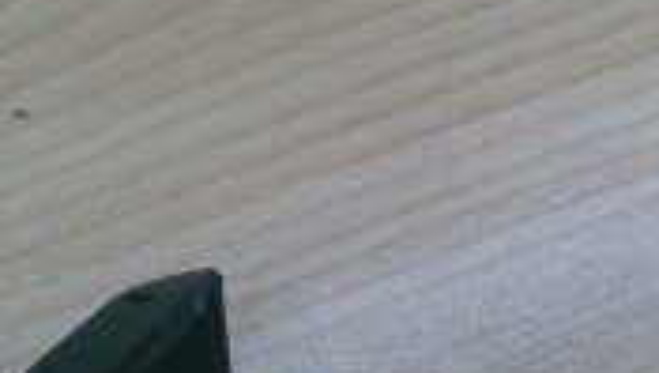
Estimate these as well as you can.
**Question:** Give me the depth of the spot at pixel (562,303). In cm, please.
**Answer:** That's 11.1 cm.

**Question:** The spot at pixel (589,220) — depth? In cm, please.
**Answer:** Its depth is about 11.7 cm.

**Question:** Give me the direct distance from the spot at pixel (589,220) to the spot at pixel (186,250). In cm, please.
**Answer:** They're about 5.9 cm apart.

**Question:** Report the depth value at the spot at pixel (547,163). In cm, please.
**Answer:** It's about 12.3 cm away.

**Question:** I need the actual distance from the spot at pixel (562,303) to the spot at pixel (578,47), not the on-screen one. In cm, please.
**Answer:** ~4.7 cm

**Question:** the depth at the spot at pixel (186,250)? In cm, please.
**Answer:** Maybe 12.4 cm.

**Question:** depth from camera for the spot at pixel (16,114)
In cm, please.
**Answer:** The spot at pixel (16,114) sits about 14.2 cm away.

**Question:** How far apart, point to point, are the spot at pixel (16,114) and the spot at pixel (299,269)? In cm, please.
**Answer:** Close to 5.5 cm.

